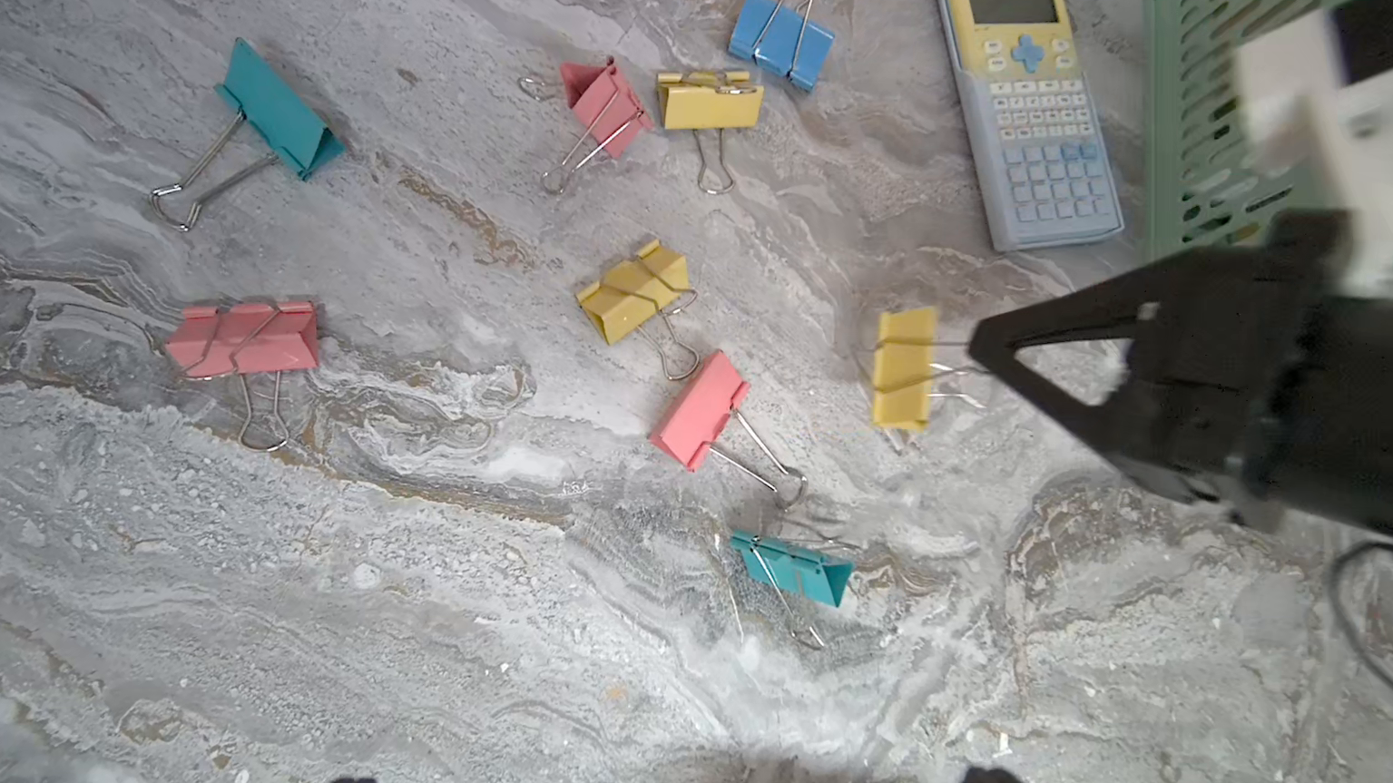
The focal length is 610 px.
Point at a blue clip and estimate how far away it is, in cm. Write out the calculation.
Location: (796, 570)
Edges: (740, 553), (846, 585)
Size in the image = sqrt((846 - 740)^2 + (585 - 553)^2) = 111 px
True size ≈ 5.0 cm
Distance from the camera = focal length * true size / size in the image = 610 * 5.0 / 111 = 27.5 cm
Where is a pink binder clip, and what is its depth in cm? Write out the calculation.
Location: (699, 415)
Edges: (681, 392), (805, 486)
Size in the image = sqrt((805 - 681)^2 + (486 - 392)^2) = 156 px
True size ≈ 7.9 cm
Distance from the camera = focal length * true size / size in the image = 610 * 7.9 / 156 = 30.9 cm
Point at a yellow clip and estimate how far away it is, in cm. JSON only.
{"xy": [905, 374], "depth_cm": 29.8}
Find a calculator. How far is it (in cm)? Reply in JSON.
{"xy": [1044, 173], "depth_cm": 33.8}
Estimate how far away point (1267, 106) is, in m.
0.17
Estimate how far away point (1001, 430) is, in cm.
33.3
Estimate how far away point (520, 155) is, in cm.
30.0
